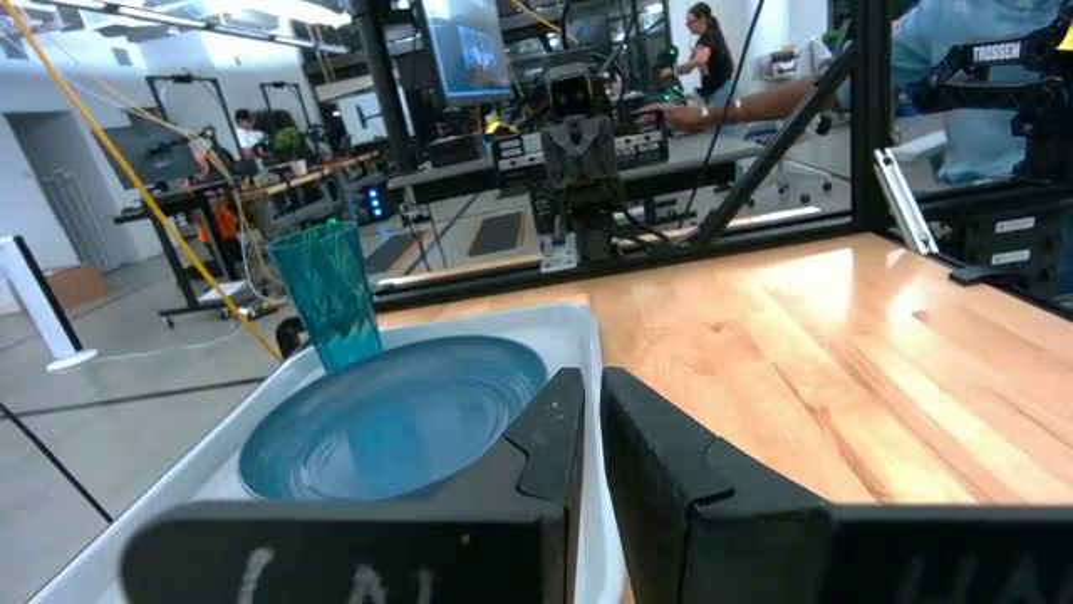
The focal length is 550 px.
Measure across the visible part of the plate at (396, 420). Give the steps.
Real span ≈ 24.1 cm
Edges: (245, 484), (541, 363)
Span in the image = sqrt((541 - 245)^2 + (484 - 363)^2) = 320 px
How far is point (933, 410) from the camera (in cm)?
36.1
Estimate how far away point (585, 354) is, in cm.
51.3
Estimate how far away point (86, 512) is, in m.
2.004
